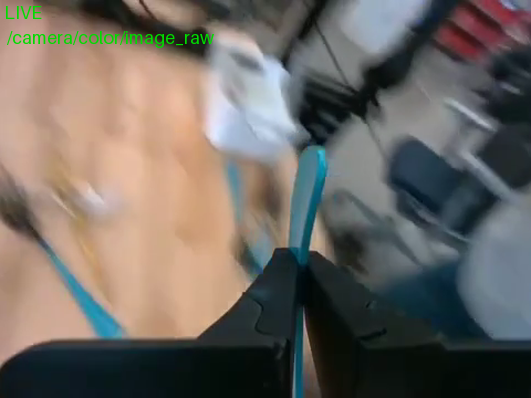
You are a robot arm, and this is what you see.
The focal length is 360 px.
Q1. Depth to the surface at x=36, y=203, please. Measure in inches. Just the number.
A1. 14.1

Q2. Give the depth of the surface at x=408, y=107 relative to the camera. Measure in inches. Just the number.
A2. 110.2

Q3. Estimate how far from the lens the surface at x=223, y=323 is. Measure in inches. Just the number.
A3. 2.5

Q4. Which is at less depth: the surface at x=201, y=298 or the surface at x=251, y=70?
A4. surface at x=201, y=298

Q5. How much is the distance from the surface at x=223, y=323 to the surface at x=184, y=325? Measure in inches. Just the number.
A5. 12.4

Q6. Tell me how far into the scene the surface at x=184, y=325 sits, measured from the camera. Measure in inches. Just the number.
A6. 13.9

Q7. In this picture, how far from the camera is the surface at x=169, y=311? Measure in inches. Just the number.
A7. 13.9

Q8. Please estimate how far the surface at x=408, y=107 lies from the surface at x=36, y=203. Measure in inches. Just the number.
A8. 113.4

